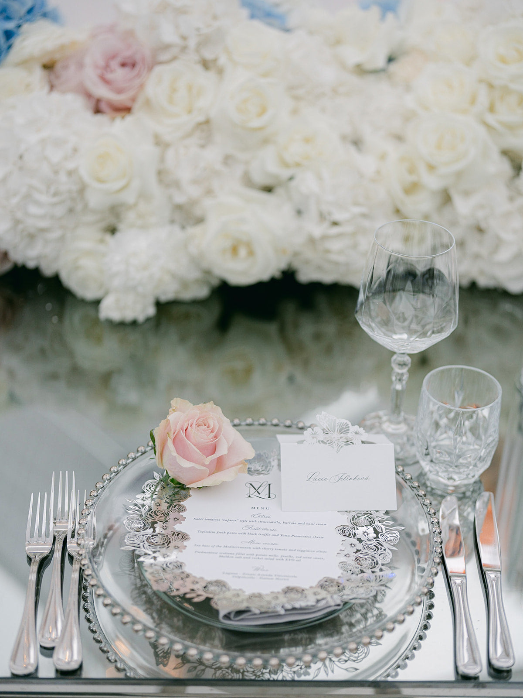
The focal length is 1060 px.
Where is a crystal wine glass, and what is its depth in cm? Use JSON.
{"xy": [406, 310], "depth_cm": 108.4}
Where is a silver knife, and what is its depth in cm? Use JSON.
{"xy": [459, 590], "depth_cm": 93.2}
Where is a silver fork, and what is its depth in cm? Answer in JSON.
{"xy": [28, 618], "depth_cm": 89.2}
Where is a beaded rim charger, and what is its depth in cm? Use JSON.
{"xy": [254, 661], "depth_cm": 83.5}
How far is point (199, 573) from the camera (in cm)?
89.1
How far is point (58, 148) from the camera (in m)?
1.265
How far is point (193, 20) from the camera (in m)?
1.301
